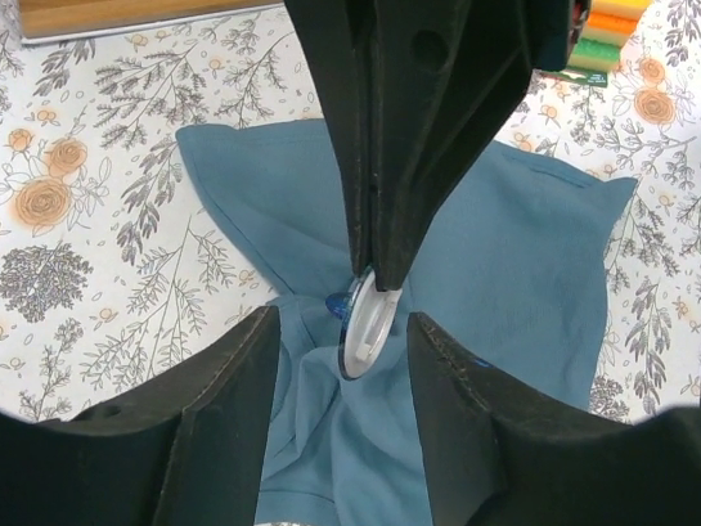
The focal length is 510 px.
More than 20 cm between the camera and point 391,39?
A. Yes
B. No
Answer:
B
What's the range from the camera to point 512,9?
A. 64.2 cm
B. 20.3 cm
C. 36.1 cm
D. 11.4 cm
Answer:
D
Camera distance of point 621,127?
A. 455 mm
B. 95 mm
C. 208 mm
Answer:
A
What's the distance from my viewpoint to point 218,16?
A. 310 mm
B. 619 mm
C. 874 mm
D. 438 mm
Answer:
D
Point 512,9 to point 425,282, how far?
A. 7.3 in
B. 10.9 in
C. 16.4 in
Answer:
B
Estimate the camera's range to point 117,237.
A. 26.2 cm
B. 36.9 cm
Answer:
B
